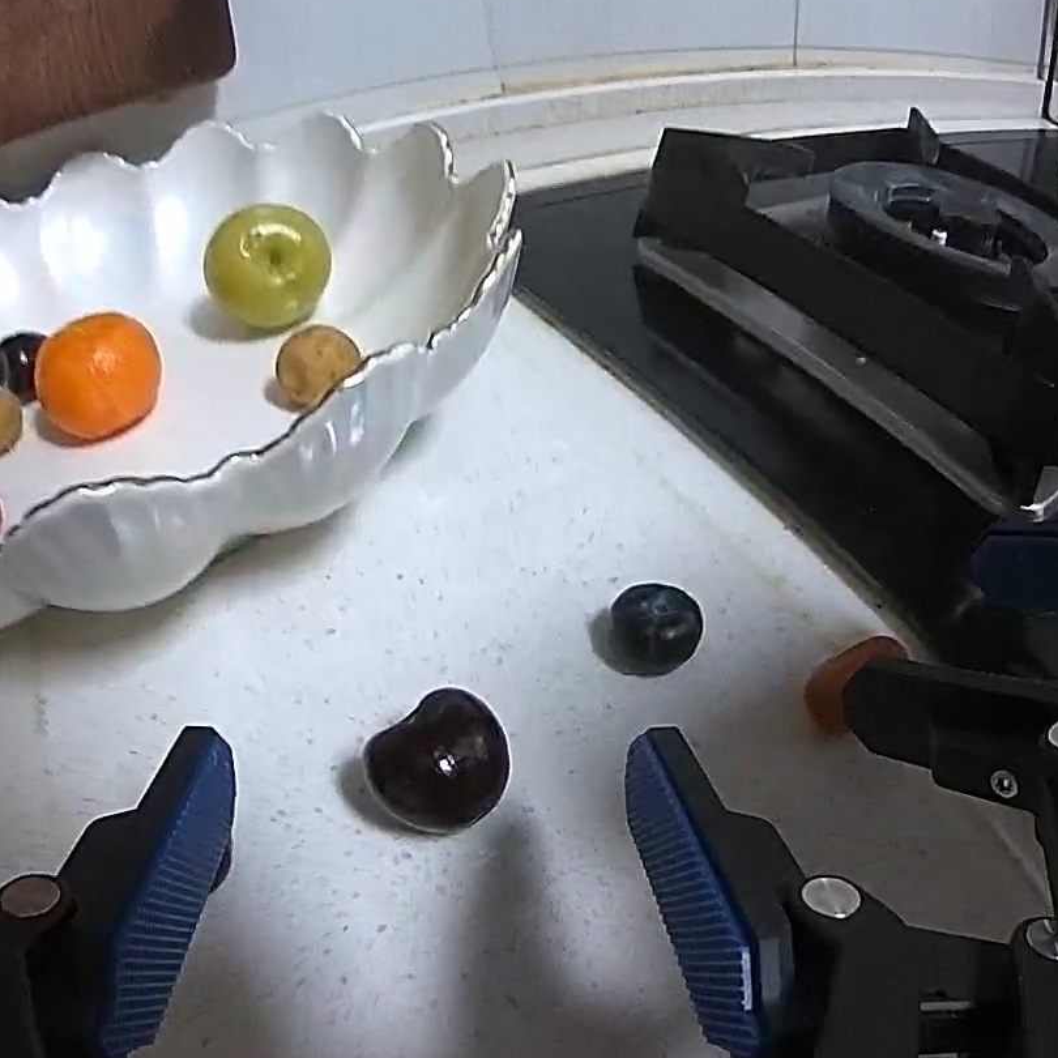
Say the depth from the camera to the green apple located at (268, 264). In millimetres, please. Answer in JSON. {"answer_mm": 273}
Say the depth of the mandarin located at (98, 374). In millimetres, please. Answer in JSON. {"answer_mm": 243}
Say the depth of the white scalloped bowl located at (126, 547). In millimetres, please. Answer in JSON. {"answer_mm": 153}
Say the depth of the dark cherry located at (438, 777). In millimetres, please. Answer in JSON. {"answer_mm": 149}
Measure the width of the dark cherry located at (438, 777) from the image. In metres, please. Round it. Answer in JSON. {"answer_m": 0.03}
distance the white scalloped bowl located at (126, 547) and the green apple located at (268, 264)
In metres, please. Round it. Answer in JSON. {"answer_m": 0.16}
